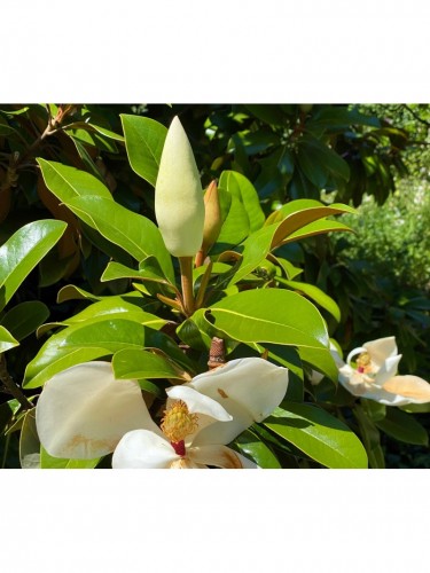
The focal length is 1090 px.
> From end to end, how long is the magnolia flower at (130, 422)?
17.6 cm.
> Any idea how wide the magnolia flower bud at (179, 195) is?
3.5 cm.
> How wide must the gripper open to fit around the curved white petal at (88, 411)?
6.7 cm.
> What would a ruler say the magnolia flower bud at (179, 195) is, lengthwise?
10.2 cm.
